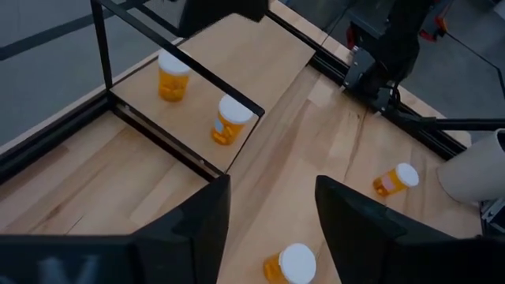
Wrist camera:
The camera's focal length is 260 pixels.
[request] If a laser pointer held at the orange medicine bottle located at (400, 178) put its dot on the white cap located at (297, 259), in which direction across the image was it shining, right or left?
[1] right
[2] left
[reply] [2]
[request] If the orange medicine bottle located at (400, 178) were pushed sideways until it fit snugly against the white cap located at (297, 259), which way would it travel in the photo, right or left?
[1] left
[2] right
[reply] [1]
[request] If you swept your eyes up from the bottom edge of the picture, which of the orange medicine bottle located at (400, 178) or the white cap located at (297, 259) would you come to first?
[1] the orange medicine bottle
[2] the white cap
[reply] [2]
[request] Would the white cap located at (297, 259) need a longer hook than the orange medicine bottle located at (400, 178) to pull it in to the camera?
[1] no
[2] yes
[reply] [1]
